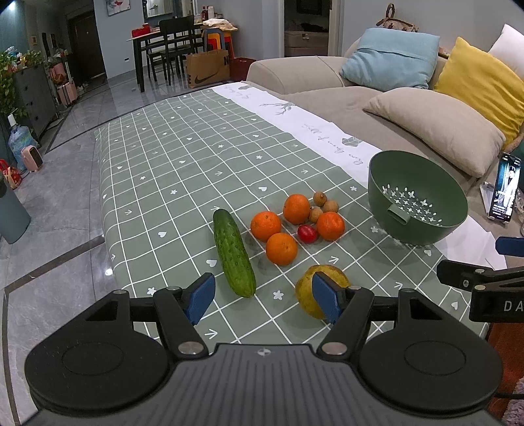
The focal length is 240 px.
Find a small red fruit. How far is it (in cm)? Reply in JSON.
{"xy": [306, 232], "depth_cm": 35.4}
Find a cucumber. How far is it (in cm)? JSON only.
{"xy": [233, 258], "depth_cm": 31.0}
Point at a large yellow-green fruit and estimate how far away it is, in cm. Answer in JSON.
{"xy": [303, 289], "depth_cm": 26.6}
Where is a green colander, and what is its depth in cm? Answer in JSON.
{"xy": [417, 203], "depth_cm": 42.1}
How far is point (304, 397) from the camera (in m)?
0.04
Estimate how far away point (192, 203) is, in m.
0.43
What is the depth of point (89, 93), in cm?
311.5
